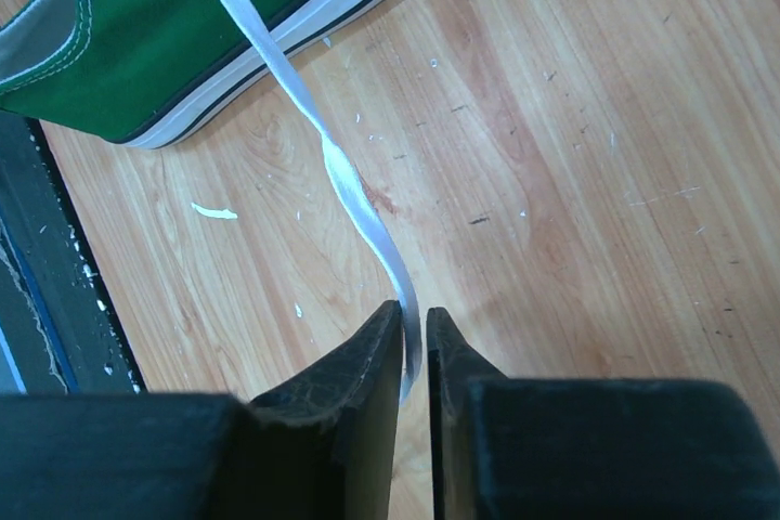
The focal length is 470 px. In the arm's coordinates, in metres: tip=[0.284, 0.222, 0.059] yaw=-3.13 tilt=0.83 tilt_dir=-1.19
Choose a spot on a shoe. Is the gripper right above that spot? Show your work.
Shoe: at (125, 69)
Spot straight below the gripper: (459, 289)
Error right in the image ~ -0.130 m
Error up in the image ~ 0.091 m
Image right, in the arm's axes = (cos(yaw), sin(yaw)) = (cos(-3.13), sin(-3.13)) = (-1.000, -0.012)
Image up, in the arm's axes = (-sin(yaw), cos(yaw)) = (0.012, -1.000)
Move = error right * image right + error up * image up = -0.130 * (-1.000, -0.012) + 0.091 * (0.012, -1.000) = (0.131, -0.089) m
Goal = tip + move = (0.284, 0.222) + (0.131, -0.089) = (0.415, 0.133) m
Length of the move = sqrt(0.131**2 + (-0.089)**2) = 0.158 m
Lined up (within 0.02 m)? 0.158 >= 0.02, so no
